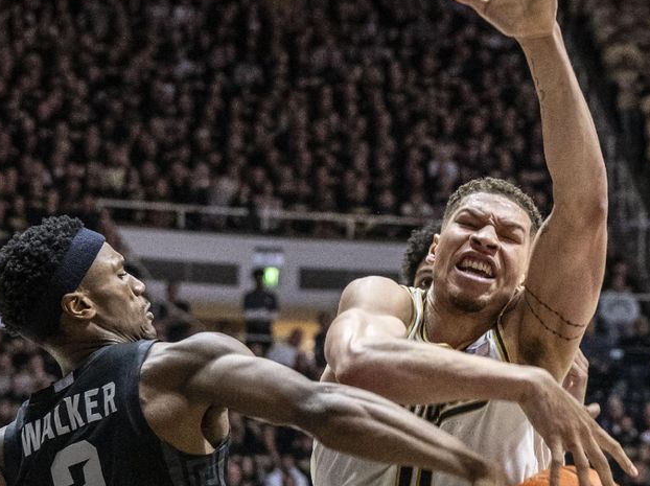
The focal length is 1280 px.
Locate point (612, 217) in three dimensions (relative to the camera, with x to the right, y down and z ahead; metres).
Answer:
(3.78, -0.33, 16.93)

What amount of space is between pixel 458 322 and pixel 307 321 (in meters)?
14.2

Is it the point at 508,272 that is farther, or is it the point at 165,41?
the point at 165,41

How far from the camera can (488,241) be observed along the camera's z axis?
140 inches

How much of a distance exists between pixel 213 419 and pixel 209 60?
1571 cm

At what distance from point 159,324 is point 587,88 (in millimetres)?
8866

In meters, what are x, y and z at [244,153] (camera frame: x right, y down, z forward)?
(-1.05, -1.16, 16.62)

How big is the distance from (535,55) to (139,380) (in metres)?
1.33

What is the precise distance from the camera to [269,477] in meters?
11.5

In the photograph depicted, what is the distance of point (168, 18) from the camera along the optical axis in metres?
19.0

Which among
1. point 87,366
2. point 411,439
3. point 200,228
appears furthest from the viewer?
point 200,228

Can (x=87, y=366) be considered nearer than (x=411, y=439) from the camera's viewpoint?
No

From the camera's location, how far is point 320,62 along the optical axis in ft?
61.7

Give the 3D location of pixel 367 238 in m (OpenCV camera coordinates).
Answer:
(0.54, -0.05, 16.35)

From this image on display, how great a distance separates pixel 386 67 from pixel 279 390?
55.3 ft

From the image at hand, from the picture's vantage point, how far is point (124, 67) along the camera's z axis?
17719 mm

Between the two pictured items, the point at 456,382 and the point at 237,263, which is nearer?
the point at 456,382

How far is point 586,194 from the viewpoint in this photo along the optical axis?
3351mm

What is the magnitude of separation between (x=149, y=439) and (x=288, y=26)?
17.0 m

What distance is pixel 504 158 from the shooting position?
1726 centimetres

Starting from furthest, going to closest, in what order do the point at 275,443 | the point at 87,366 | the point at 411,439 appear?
the point at 275,443, the point at 87,366, the point at 411,439

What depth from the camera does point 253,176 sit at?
53.0ft

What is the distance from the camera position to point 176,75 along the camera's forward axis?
17917mm
